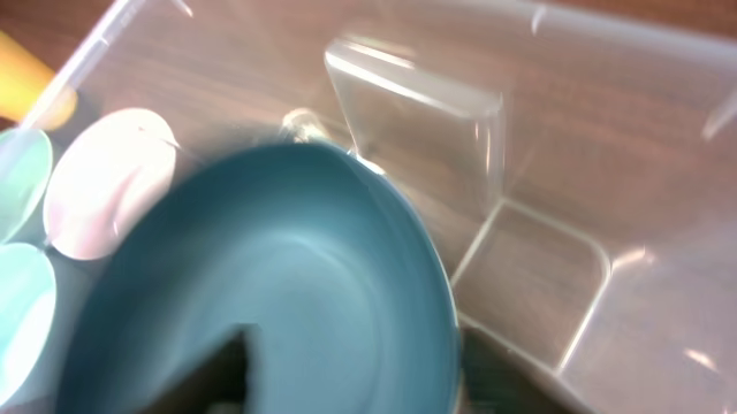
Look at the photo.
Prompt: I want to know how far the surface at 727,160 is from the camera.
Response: About 21.0cm.

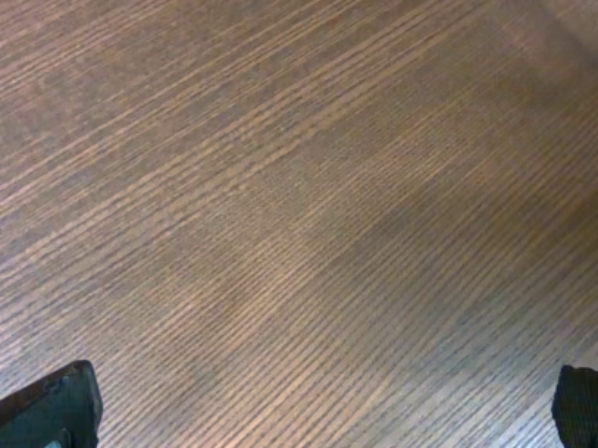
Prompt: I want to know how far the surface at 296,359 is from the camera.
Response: About 19.3cm.

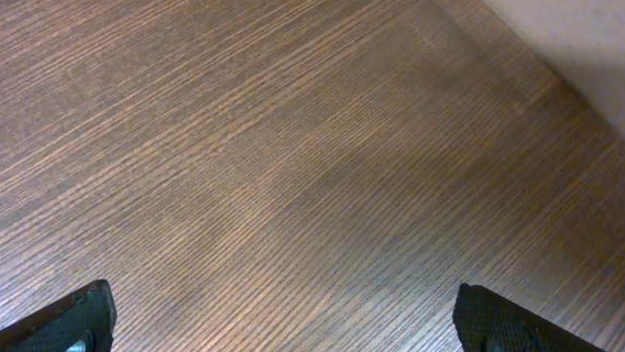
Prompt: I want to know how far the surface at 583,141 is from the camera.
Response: About 25.3cm.

